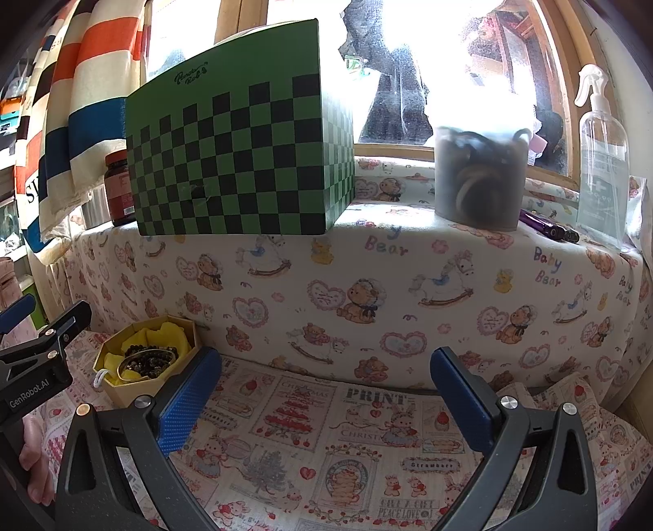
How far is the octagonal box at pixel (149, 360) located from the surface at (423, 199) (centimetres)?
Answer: 32.5 cm.
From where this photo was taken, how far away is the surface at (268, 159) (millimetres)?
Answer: 127 mm.
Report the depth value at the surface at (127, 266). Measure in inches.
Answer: 9.4 in.
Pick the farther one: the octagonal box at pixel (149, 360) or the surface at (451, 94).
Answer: The octagonal box at pixel (149, 360).
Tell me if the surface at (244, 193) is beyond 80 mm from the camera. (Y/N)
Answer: Y.
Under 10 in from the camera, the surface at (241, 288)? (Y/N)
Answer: Y.
